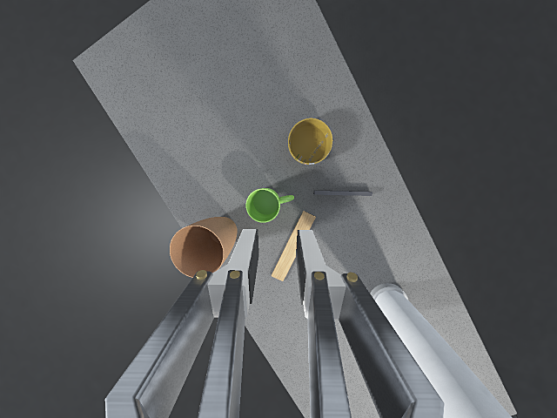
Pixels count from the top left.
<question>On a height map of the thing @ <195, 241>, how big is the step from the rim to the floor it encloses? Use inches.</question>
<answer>5.7</answer>
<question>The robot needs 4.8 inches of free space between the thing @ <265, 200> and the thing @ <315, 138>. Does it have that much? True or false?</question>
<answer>False.</answer>
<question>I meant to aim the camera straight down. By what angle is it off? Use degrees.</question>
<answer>10</answer>
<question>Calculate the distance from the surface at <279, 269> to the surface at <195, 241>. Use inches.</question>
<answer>8.4</answer>
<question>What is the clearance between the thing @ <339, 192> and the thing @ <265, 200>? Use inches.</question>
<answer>2.0</answer>
